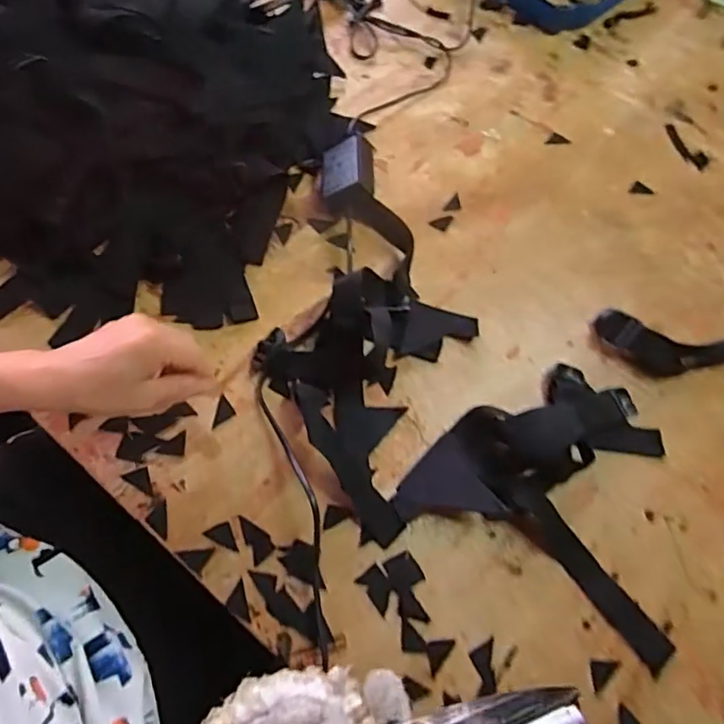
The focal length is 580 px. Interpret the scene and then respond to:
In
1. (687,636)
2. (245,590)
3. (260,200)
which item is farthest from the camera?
(260,200)

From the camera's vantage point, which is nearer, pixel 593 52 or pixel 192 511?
pixel 192 511

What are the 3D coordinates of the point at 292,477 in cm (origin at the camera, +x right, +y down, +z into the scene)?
(-5.9, 9.2, 47.1)

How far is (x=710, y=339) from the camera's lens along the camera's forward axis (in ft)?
1.967

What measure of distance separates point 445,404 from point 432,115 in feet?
1.117

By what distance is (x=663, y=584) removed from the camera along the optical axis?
1.639ft

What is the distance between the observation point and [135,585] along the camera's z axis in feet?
2.103

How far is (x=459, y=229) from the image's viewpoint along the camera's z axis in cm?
59.7

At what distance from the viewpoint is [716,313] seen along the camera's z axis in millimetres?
613

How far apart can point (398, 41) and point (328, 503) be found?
54.5cm

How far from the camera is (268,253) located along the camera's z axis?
0.537m

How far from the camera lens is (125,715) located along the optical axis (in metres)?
0.348

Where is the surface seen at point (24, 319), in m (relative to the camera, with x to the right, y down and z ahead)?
(-0.294, -0.037, 0.465)

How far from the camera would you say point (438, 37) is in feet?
2.290

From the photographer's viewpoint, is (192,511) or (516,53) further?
(516,53)

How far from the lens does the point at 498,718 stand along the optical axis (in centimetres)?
31.5

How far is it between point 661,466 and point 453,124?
400mm

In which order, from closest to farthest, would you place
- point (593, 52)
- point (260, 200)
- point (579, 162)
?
point (260, 200) < point (579, 162) < point (593, 52)

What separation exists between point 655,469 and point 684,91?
1.574 feet

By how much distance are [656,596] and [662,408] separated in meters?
0.158

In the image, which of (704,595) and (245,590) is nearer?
(245,590)

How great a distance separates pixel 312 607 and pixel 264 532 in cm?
6.4

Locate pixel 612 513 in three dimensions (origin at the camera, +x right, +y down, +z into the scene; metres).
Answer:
(0.199, 0.121, 0.515)
